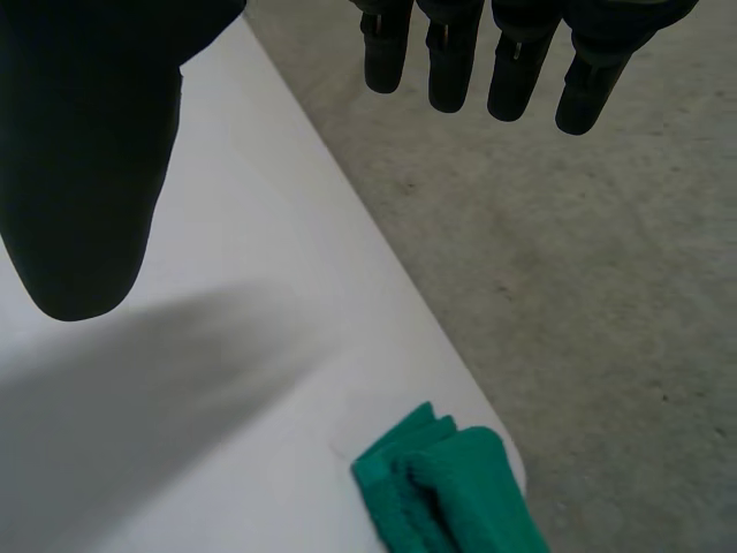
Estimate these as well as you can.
The estimated depth of the point at (674, 298) from the camera is 58 centimetres.
The range from the camera to the point at (464, 142) is 64 centimetres.
The point at (451, 391) has a depth from the camera of 58 centimetres.
